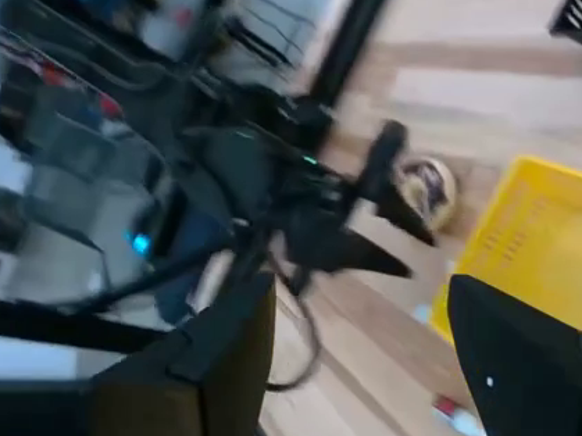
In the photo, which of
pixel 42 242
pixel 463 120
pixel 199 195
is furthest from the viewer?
pixel 42 242

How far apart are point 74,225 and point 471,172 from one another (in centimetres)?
161.0

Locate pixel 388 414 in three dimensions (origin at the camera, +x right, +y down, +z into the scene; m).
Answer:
(0.095, 0.190, 0.431)

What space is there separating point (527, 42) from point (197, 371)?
48.9cm

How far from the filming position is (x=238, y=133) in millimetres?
317

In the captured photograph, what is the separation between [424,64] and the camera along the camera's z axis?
55.0cm

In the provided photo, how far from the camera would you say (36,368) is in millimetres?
3589

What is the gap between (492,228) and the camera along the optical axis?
0.35 m

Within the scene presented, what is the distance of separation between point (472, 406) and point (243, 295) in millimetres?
348

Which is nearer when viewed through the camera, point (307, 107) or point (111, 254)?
point (307, 107)

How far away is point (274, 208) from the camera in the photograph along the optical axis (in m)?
0.33

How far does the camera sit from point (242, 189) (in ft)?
1.05

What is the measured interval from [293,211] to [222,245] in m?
0.35

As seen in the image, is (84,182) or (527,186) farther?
(84,182)

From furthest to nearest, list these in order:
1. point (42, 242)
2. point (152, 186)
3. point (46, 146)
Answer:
point (42, 242) > point (46, 146) > point (152, 186)

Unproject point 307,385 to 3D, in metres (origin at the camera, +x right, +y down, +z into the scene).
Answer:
(0.021, 0.199, 0.538)

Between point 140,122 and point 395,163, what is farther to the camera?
point 140,122

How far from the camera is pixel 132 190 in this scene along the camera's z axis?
3.739 feet

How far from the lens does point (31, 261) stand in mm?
4038

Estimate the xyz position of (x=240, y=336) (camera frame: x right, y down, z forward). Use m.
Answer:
(-0.008, 0.020, 0.075)

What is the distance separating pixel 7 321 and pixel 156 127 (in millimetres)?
348

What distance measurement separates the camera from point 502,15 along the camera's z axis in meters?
0.47

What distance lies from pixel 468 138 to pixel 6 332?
22.78 inches
